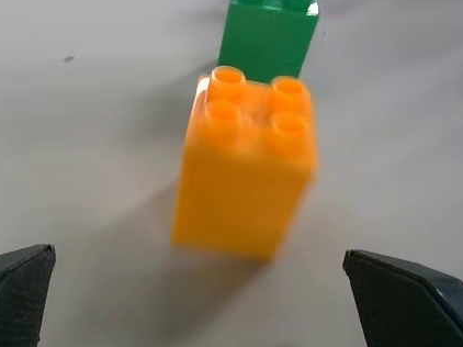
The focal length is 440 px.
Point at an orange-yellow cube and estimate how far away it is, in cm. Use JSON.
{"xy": [247, 175], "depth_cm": 10.4}
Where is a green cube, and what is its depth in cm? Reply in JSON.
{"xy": [269, 22], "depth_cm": 15.8}
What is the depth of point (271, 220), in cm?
11.4
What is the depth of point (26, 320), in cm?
8.0
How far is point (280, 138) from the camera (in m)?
0.10
